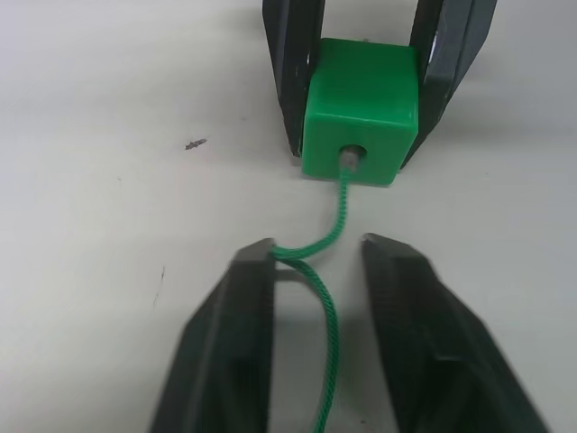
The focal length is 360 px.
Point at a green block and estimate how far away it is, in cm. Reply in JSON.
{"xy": [363, 92], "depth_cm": 9.0}
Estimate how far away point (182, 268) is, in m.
0.10
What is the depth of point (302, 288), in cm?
9.6
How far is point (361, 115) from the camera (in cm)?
8.7
